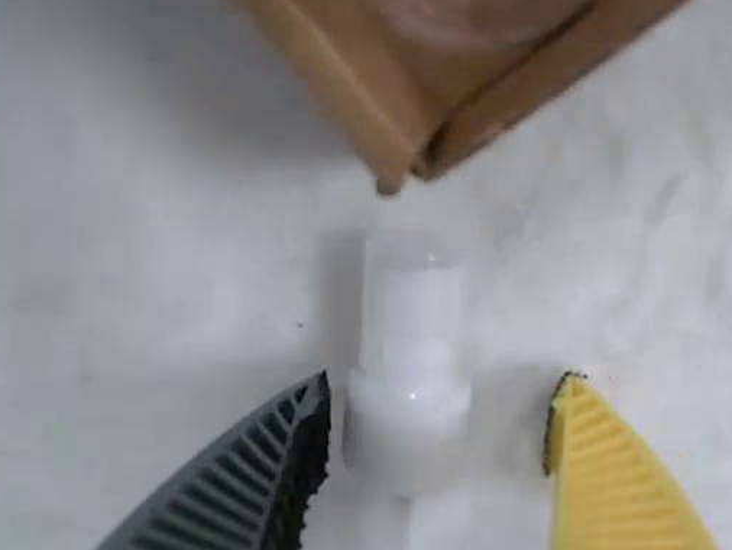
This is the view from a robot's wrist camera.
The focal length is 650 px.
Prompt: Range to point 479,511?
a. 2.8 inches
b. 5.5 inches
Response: b

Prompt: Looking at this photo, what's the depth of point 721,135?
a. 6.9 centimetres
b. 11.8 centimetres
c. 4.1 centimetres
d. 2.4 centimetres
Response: b

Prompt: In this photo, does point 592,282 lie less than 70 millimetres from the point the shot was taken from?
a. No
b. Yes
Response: a

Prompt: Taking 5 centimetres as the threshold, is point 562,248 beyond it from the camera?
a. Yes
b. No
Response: a

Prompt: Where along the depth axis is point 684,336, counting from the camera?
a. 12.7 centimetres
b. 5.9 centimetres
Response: a

